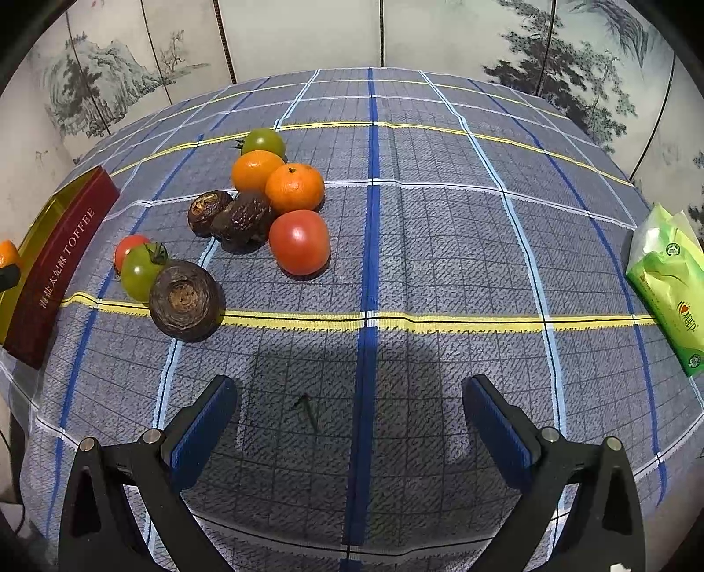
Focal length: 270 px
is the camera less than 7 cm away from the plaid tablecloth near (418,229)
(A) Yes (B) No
(B)

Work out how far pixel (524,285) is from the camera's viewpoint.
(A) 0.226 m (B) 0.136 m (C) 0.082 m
(B)

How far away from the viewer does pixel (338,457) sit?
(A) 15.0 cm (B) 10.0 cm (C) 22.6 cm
(B)

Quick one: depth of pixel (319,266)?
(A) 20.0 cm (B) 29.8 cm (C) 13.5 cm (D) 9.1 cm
(C)

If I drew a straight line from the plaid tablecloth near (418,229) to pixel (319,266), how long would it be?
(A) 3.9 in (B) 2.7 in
(B)

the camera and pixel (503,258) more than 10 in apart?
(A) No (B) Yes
(A)

